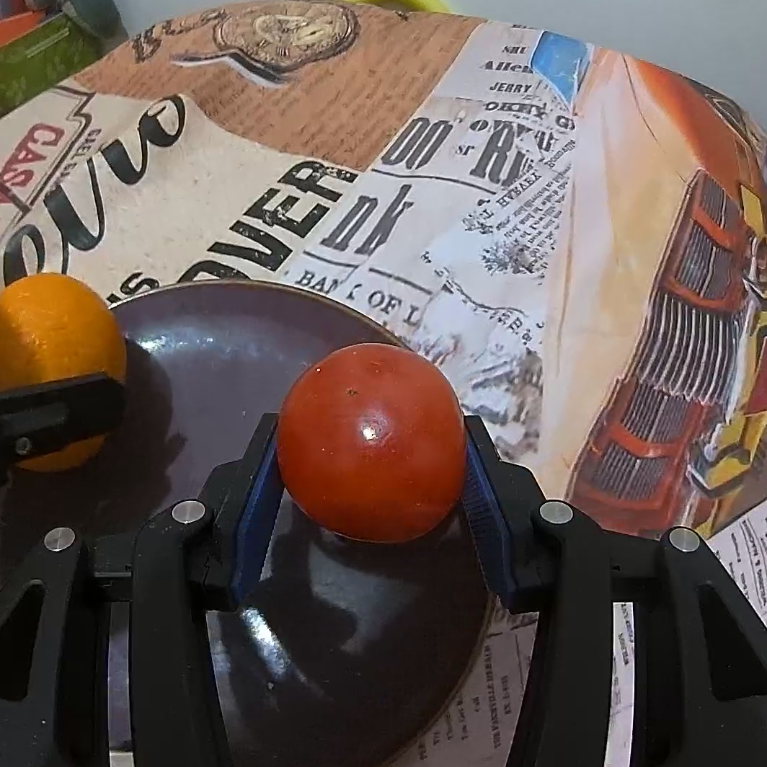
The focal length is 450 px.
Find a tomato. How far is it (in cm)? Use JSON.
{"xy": [372, 445], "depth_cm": 9.0}
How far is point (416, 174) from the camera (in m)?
0.246
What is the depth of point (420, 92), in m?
0.300
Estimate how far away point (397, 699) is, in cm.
9.2
